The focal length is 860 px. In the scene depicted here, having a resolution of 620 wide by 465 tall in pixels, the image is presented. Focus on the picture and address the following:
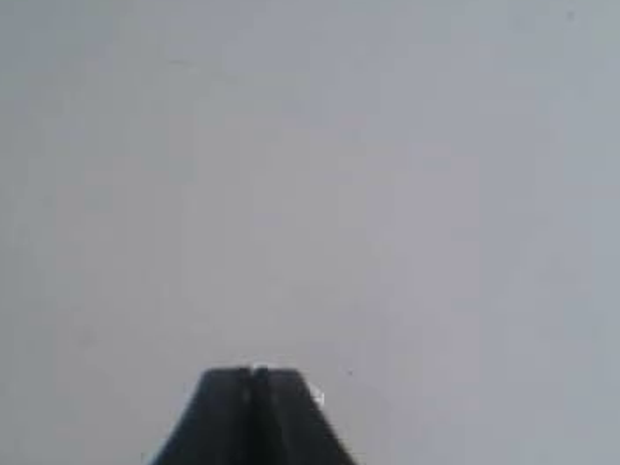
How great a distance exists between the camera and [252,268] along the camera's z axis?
680mm

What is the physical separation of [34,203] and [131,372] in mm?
158

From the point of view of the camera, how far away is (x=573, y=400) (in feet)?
2.512

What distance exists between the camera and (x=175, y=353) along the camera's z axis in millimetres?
692

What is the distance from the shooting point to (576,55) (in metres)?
0.662

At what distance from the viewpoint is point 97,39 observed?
0.603 metres

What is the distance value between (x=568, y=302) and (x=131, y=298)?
35.6 cm

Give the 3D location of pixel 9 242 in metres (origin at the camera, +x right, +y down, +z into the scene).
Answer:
(-0.225, 0.007, 0.637)

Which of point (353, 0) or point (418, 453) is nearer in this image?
point (353, 0)

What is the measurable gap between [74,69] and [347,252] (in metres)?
0.252

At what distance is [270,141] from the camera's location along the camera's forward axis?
2.135 feet

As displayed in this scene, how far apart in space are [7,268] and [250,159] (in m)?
0.201

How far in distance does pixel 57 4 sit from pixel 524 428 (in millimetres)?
515

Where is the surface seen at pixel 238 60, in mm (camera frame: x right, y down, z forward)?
(-52, -125, 625)

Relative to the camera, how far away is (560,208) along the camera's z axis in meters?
0.704

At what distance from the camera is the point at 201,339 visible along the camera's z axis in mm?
692

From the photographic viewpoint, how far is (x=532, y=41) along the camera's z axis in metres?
0.653

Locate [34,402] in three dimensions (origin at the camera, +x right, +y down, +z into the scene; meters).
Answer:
(-0.218, 0.134, 0.680)
